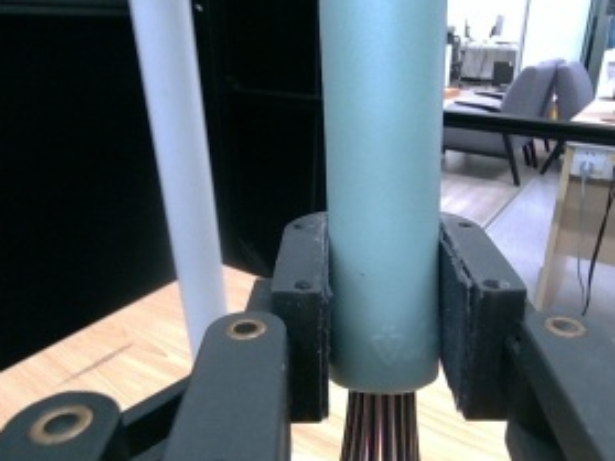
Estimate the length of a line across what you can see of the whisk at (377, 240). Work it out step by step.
Real size: about 2.1 cm
Endpoints: (329, 240), (437, 240)
Size in pixels = 437 - 329 = 108 px
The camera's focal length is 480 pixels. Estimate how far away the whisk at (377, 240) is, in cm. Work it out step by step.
Depth = focal length * real size / size in pixels = 480 * 2.1 / 108 = 9.3 cm
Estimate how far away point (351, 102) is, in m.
0.08
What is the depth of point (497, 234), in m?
2.44
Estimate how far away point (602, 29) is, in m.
3.63
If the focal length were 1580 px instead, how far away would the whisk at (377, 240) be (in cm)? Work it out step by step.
Depth = focal length * real size / size in pixels = 1580 * 2.1 / 108 = 30.7 cm
